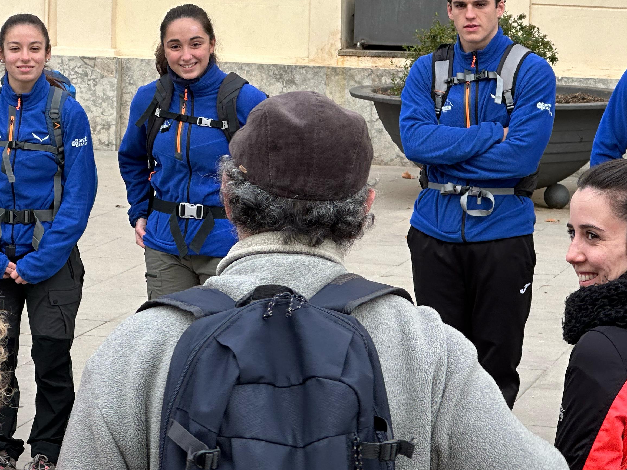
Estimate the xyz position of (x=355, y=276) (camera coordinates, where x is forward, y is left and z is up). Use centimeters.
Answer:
(203, -7, -7)

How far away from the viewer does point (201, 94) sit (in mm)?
4733

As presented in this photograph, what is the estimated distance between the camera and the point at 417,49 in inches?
390

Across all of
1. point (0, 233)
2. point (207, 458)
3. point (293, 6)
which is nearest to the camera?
point (207, 458)

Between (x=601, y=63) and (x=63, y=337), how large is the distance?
778 centimetres

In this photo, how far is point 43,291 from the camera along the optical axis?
4.56 m

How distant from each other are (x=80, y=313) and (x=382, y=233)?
9.46 ft

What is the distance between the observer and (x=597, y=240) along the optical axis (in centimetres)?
279

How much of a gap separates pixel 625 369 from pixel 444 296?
2.41 m

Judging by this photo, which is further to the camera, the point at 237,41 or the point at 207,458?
the point at 237,41

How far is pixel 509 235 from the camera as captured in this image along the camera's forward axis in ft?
15.2

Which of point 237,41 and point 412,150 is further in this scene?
point 237,41

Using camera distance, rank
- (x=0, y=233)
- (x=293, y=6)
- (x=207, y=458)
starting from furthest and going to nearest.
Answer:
(x=293, y=6) > (x=0, y=233) > (x=207, y=458)

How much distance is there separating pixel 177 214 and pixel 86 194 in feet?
1.14

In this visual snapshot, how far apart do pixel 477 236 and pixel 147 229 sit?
126 centimetres

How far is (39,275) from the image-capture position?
447 centimetres

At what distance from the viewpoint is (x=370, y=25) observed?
465 inches

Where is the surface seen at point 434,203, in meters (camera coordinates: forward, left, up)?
(4.74, -0.46, 0.12)

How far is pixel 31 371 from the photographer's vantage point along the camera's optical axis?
5.73 m

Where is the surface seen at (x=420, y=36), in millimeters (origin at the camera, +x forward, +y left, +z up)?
(9929, -851, 1578)

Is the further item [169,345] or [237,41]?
[237,41]

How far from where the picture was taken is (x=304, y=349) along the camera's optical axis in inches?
69.8

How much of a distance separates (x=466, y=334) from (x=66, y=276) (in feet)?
5.01
